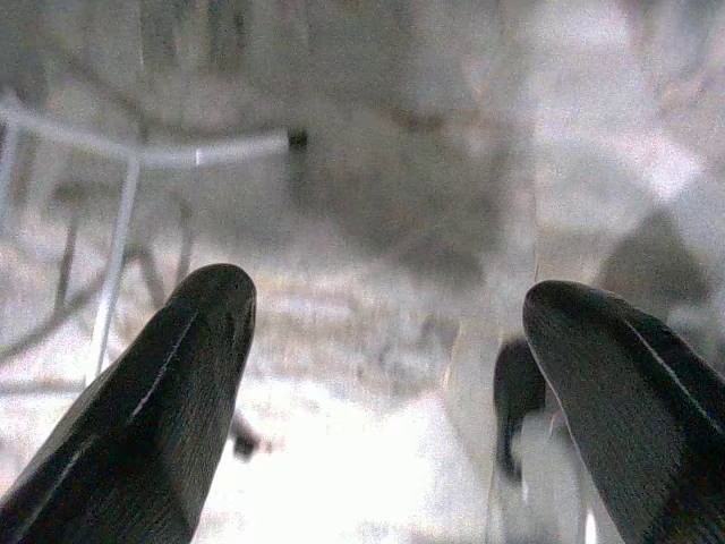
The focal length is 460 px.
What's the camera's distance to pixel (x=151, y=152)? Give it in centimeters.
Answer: 74.8 cm
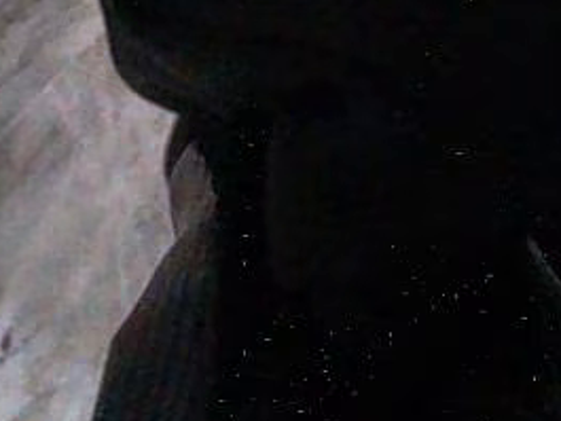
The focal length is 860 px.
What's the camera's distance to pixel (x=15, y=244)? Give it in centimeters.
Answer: 78.6 cm
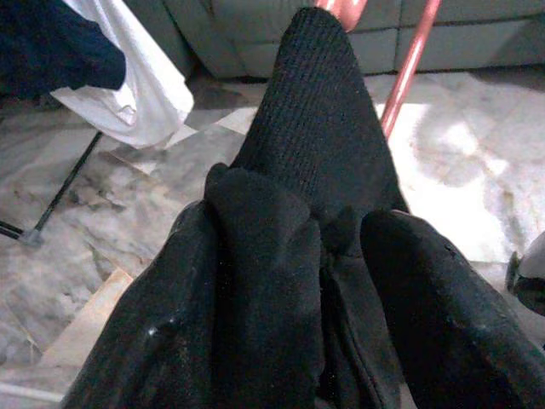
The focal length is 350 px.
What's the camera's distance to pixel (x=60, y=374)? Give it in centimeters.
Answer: 90.6 cm
